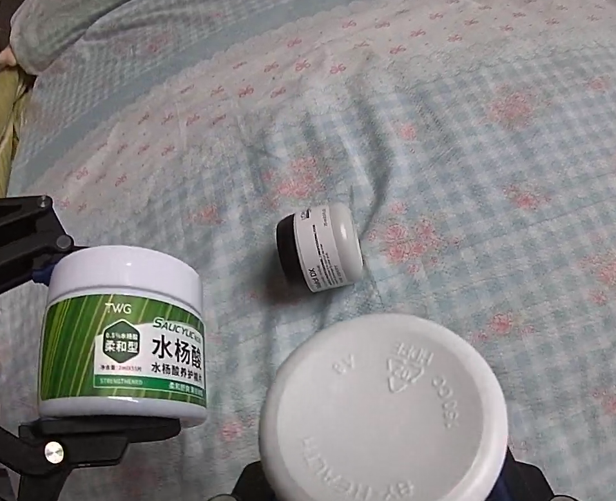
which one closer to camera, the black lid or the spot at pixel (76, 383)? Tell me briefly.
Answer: Closer: the spot at pixel (76, 383)
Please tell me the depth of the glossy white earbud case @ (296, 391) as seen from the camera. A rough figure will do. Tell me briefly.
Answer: I can't find the glossy white earbud case in this picture.
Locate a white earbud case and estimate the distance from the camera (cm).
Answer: I can't see the white earbud case here.
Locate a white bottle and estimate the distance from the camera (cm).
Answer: (385, 437), 6cm
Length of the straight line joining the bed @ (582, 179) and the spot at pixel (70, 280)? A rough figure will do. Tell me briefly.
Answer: It's about 32cm.
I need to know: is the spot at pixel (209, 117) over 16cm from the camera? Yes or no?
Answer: Yes
